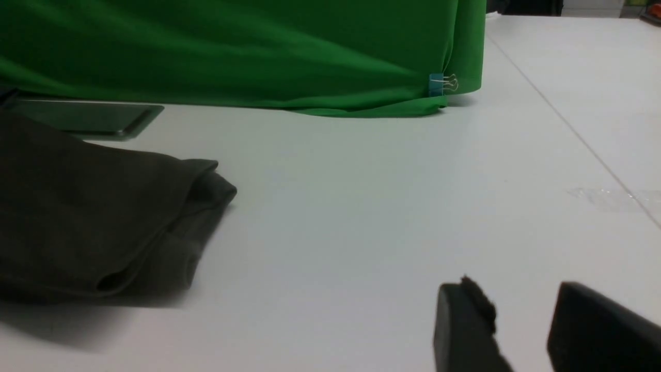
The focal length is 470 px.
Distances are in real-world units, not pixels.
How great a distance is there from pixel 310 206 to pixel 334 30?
283 mm

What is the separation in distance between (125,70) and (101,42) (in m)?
0.04

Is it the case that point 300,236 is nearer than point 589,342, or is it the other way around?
point 589,342

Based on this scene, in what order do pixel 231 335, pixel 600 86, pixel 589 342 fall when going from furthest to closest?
1. pixel 600 86
2. pixel 231 335
3. pixel 589 342

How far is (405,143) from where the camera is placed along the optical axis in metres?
0.58

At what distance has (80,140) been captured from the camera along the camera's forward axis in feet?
1.70

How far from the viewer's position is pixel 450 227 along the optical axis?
0.42m

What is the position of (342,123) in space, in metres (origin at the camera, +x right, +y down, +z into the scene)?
(0.004, -0.095, 0.625)

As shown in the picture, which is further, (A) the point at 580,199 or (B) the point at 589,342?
(A) the point at 580,199

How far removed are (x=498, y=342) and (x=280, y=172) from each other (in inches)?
11.28

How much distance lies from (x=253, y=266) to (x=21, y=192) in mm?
228

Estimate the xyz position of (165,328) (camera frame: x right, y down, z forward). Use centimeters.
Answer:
(-11.8, 9.1, 32.0)

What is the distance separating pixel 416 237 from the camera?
412mm

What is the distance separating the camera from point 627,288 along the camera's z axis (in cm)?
36.4

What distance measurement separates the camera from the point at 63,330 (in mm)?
318

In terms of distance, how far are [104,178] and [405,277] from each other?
309 millimetres

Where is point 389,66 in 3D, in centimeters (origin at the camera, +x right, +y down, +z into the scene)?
(6.8, -17.4, 63.9)

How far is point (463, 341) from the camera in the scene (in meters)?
0.08

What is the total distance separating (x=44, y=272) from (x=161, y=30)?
413 millimetres

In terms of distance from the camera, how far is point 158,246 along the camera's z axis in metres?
0.38

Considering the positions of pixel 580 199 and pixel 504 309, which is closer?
pixel 504 309

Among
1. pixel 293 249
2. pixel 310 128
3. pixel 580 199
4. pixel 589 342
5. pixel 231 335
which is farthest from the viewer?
pixel 310 128

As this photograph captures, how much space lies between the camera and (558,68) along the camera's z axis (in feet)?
2.77
